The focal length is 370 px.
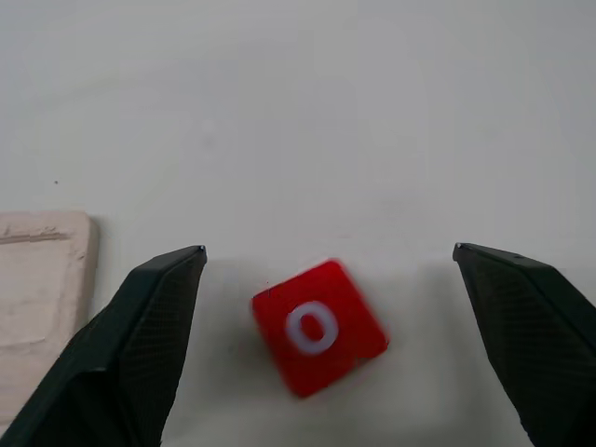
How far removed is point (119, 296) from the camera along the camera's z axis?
0.221ft

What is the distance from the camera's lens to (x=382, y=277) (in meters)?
0.112

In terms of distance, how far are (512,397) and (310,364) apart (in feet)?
0.148

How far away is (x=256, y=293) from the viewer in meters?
0.109

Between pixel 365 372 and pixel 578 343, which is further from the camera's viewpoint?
pixel 365 372

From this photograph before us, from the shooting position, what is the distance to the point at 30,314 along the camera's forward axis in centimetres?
10.5

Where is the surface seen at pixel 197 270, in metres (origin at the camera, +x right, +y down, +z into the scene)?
(-0.024, 0.012, 0.092)

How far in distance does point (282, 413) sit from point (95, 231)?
8.1cm

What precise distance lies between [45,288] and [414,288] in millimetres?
111

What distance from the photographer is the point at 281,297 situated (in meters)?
0.101

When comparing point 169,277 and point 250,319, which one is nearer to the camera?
point 169,277

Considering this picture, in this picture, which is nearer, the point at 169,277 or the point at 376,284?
the point at 169,277

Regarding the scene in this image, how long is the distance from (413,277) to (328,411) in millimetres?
46

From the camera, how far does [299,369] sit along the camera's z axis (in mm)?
93

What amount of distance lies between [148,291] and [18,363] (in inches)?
2.41

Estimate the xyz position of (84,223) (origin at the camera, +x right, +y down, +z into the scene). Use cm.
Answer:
(-6.7, 0.0, 11.7)

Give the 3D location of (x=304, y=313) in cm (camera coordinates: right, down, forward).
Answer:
(0.3, 2.4, 9.8)

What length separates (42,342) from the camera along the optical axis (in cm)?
10.1

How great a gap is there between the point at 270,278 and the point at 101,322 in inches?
2.19

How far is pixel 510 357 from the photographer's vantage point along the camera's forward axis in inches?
2.98

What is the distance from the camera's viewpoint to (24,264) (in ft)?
0.364
